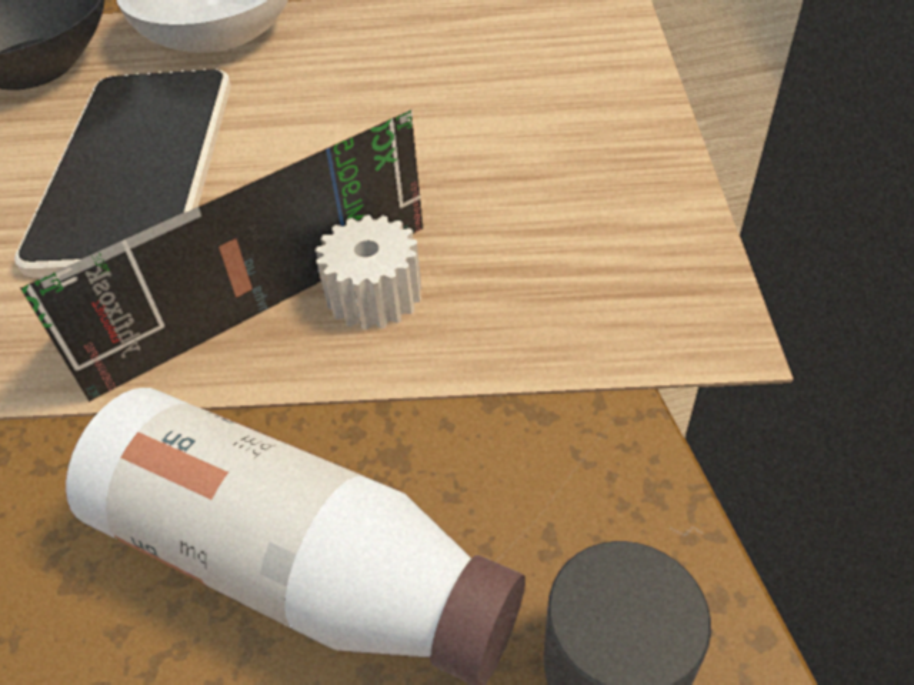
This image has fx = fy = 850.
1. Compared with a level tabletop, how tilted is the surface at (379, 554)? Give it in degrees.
22 degrees
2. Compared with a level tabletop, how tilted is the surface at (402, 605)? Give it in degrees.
42 degrees
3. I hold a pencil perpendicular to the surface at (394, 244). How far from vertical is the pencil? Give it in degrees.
0 degrees
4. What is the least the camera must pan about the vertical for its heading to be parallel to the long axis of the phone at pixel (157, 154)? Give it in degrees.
1 degree
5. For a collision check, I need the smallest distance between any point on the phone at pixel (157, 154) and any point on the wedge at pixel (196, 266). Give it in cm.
0.5cm
